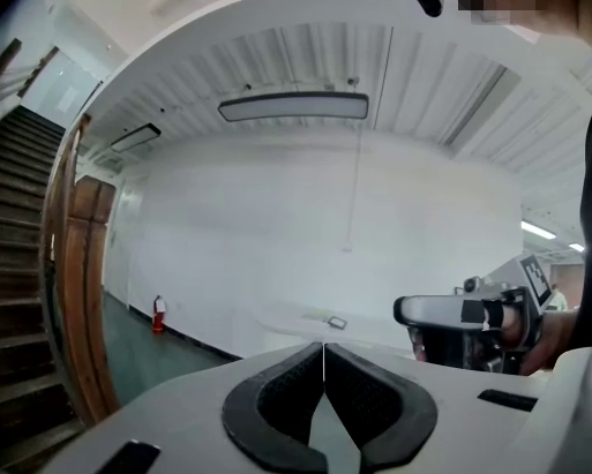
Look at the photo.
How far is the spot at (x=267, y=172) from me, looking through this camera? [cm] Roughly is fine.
Close to 175cm.
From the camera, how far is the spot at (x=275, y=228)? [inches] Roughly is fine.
It's 63in away.
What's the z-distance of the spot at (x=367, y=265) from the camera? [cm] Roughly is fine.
Roughly 136cm from the viewpoint.
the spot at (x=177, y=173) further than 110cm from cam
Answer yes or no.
yes
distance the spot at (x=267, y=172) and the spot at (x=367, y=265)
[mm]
approx 1323mm
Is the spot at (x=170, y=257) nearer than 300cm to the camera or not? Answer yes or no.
yes
